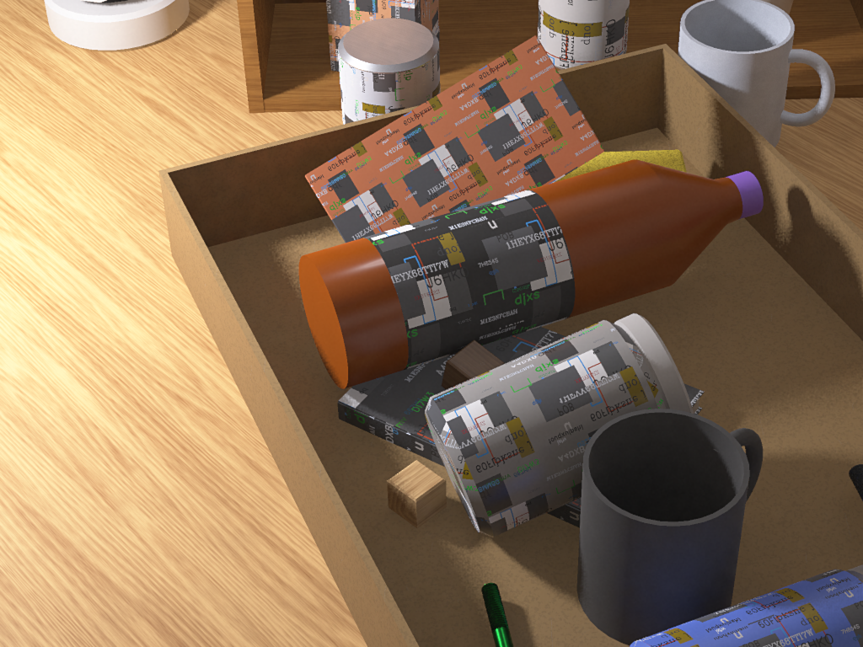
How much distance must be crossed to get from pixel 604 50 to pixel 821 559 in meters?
0.526

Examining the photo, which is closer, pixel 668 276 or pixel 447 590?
pixel 447 590

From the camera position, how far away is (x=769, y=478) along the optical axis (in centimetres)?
102.0

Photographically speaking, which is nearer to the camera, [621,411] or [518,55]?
[621,411]

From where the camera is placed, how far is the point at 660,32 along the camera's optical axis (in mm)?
1409

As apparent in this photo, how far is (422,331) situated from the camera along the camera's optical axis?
1.030 metres

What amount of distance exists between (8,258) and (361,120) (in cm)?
27.5

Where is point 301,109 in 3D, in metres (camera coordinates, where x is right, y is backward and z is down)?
(-0.105, -1.349, -0.173)

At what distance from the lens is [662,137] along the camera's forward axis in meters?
1.305

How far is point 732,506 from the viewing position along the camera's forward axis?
0.866 metres

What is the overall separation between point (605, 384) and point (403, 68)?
355mm

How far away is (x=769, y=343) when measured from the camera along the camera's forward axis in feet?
3.660

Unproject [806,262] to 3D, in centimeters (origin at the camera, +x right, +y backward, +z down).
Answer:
(26.0, -115.5, -4.2)

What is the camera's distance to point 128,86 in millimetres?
1386

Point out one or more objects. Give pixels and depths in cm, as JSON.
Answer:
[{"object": "mug", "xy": [661, 483], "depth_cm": 95.7}, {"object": "block", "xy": [416, 494], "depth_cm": 98.2}]

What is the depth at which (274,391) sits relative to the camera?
984 millimetres

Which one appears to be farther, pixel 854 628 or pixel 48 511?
pixel 48 511

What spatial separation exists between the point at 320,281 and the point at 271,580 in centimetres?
18.5
